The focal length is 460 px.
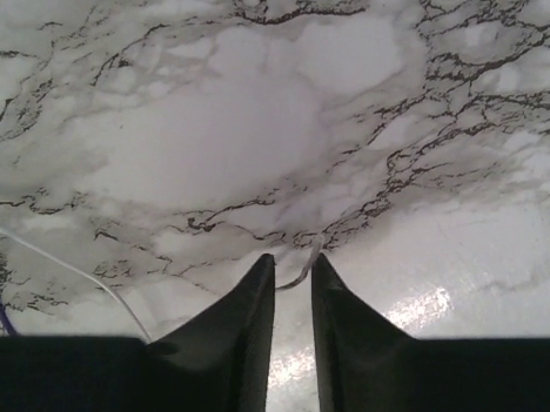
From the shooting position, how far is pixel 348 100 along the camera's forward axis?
146 millimetres

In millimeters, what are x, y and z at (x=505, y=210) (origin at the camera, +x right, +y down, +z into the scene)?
(79, 2, 153)

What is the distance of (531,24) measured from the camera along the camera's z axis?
13.7 centimetres

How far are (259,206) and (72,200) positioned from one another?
0.064 meters

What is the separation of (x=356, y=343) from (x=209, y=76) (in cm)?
10.0

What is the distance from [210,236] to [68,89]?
0.066 meters

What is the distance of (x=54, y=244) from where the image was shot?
0.541 ft

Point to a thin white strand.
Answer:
(41, 252)

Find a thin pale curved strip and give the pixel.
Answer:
(306,269)

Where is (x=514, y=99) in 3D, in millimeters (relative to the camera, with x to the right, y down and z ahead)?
(77, -34, 143)

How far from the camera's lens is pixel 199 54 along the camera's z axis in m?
0.145

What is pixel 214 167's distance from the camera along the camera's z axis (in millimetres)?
155

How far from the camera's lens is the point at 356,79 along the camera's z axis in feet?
0.474

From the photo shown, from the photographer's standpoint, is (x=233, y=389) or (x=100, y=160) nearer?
(x=233, y=389)

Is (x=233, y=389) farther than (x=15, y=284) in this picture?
No

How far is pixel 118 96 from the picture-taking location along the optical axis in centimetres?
15.0

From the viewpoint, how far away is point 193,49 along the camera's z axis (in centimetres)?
14.5

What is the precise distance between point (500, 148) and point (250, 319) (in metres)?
0.106
